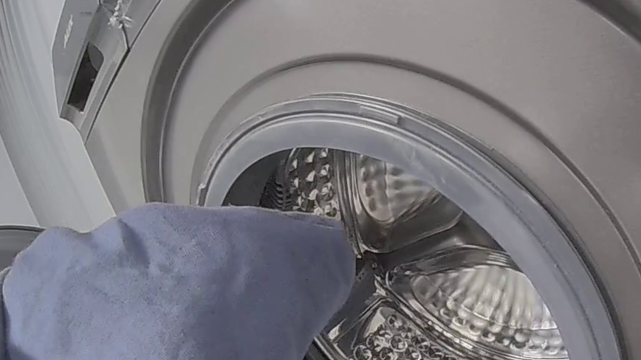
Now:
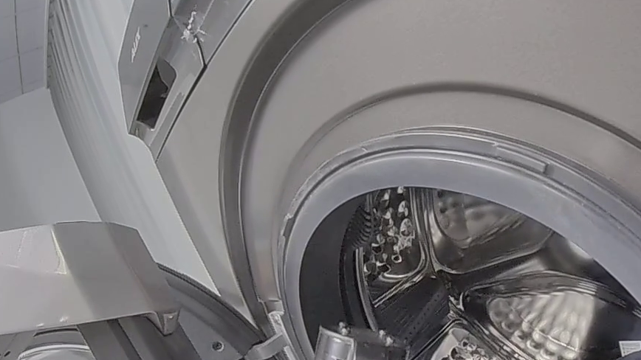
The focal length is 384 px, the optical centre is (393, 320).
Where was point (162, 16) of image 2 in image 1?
[93, 4]
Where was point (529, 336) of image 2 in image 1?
[454, 312]
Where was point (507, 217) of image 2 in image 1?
[426, 196]
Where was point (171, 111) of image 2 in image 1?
[99, 93]
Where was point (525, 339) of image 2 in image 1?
[450, 316]
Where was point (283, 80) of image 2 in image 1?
[198, 58]
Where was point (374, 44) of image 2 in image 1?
[274, 23]
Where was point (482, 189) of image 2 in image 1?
[363, 147]
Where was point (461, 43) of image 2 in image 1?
[343, 20]
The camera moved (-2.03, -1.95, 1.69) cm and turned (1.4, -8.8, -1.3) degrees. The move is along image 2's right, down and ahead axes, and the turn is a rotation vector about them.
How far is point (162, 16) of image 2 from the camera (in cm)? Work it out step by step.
Match in image 1: (93, 4)
Lens distortion: too large to triangulate
Depth ≈ 18.1 cm
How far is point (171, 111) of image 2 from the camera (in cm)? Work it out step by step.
Match in image 1: (99, 93)
Lens distortion: too large to triangulate
Depth ≈ 25.2 cm
